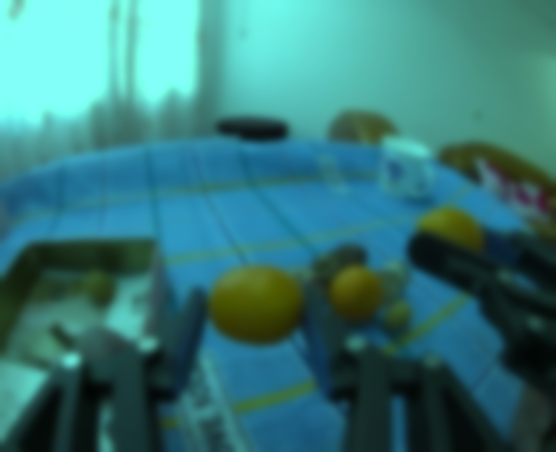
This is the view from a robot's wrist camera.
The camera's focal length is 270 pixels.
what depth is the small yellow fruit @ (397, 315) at 18.9 centimetres
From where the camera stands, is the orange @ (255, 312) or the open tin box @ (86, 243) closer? the orange
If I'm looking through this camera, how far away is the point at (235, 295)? 9.5 centimetres
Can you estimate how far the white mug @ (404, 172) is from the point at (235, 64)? 236.1 centimetres
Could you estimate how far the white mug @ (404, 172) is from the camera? 43.0 centimetres
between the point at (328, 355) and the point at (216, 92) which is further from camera the point at (216, 92)
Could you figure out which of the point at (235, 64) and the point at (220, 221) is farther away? the point at (235, 64)
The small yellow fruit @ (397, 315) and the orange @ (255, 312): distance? 14.8 centimetres
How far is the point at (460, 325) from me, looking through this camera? 19.5 centimetres
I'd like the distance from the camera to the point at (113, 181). 34.4 centimetres
